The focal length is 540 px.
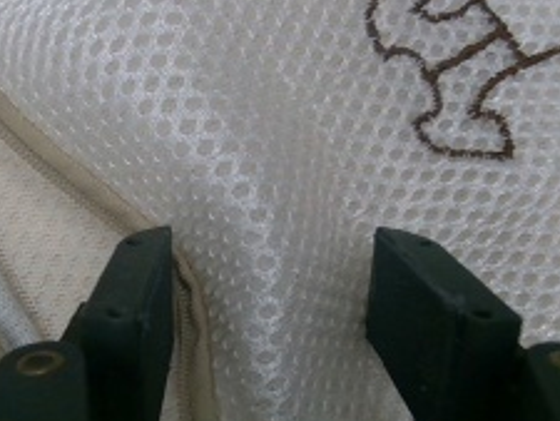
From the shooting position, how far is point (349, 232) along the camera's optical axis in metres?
0.099

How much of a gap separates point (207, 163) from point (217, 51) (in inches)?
0.81

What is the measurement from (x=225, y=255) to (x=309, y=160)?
0.023 m

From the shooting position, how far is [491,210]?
10.1 cm

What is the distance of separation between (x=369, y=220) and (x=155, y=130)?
1.63 inches

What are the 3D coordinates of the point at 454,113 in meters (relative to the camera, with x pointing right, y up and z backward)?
(0.031, 0.017, -0.102)

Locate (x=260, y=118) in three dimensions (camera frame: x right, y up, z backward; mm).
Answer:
(-4, 16, -96)

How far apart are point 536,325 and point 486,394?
1.32 inches

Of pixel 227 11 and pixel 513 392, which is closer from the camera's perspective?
pixel 513 392

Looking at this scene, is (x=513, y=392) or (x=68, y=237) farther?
(x=68, y=237)

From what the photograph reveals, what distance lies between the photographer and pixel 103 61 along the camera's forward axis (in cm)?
9.4

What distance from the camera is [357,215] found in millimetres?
100

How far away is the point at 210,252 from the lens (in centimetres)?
9.3

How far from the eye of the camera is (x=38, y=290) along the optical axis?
0.092 m

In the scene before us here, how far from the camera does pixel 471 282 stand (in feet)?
0.255

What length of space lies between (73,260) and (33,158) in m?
0.021

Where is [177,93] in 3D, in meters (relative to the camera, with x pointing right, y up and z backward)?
(-0.018, 0.020, -0.093)

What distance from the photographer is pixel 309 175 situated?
0.319 feet

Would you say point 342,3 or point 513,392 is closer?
point 513,392

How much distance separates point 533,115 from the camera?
0.104m
